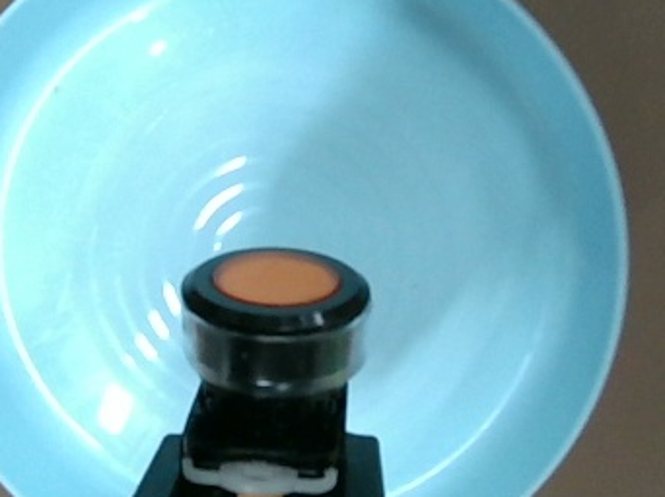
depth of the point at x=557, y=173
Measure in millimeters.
198 millimeters
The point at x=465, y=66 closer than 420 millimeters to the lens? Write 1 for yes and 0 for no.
1
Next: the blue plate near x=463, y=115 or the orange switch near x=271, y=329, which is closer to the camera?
The orange switch
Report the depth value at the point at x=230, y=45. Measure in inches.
8 inches
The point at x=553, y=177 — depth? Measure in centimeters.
20 centimeters
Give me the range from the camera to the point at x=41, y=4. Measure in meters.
0.19 meters
